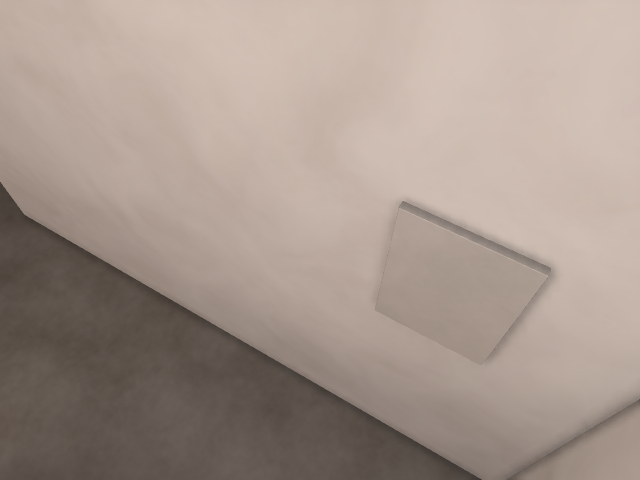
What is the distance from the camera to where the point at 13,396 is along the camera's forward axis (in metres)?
2.181

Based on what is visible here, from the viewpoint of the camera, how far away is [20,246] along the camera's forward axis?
8.449ft

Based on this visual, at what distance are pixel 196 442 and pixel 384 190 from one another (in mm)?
1484

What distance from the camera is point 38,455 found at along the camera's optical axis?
206.0 cm

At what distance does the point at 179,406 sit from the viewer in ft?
7.128

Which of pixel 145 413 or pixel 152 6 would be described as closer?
pixel 152 6

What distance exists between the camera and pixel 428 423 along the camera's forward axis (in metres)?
1.897

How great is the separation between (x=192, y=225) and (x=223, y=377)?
82.5 centimetres

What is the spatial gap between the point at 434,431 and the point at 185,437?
95.3cm

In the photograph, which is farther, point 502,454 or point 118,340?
point 118,340

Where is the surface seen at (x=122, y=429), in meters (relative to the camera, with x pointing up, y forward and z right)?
(-0.742, 2.119, -0.773)

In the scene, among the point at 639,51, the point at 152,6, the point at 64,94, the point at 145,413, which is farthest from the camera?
the point at 145,413

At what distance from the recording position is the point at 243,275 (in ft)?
5.833

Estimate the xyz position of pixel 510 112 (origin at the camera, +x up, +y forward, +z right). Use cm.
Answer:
(18.5, 78.7, 27.7)

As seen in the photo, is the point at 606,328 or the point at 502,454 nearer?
the point at 606,328

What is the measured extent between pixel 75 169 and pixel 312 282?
950 millimetres

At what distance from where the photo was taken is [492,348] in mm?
1261

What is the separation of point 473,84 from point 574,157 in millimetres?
181

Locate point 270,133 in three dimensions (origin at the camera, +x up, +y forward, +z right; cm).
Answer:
(22.2, 112.8, -10.3)

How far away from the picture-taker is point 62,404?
2168 millimetres

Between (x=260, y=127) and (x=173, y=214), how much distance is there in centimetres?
68.6

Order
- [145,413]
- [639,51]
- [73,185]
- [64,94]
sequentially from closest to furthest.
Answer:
[639,51], [64,94], [73,185], [145,413]

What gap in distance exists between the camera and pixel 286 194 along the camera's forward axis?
4.170ft
